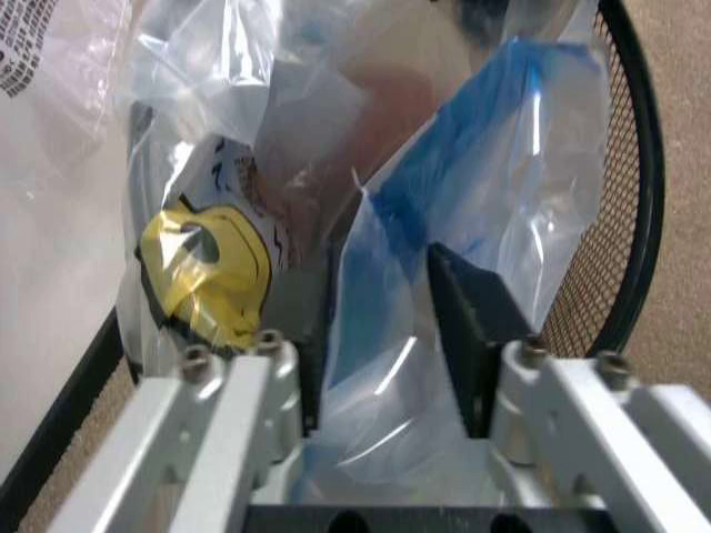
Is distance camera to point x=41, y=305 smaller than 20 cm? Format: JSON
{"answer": false}
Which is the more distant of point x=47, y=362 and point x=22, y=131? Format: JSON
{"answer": "point x=47, y=362"}
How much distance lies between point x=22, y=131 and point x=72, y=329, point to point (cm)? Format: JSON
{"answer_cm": 23.5}
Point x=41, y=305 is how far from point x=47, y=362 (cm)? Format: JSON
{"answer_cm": 6.4}
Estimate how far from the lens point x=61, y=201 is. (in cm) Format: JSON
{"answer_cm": 37.9}
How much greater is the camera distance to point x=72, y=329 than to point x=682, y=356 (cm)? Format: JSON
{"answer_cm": 7.4}
